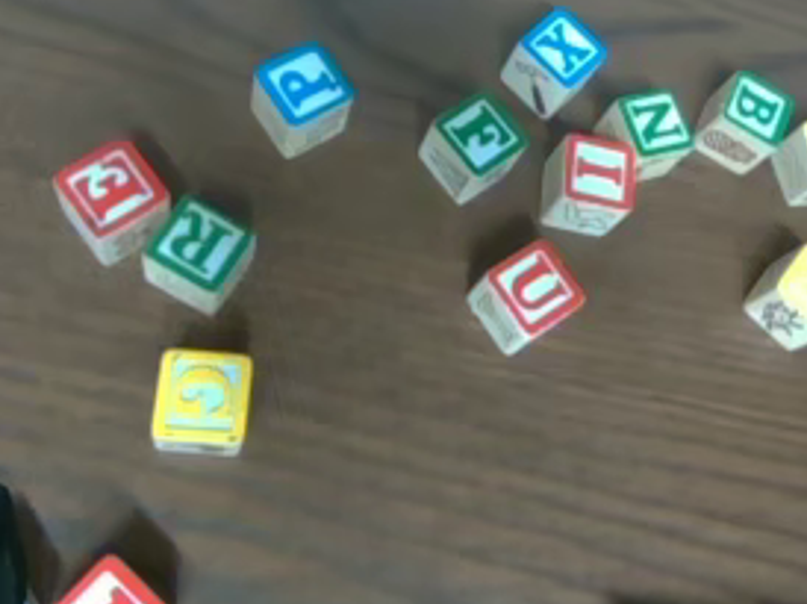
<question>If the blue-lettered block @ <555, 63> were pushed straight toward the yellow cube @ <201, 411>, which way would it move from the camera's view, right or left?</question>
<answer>Left.</answer>
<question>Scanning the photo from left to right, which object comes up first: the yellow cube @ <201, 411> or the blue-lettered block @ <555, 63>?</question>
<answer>The yellow cube.</answer>
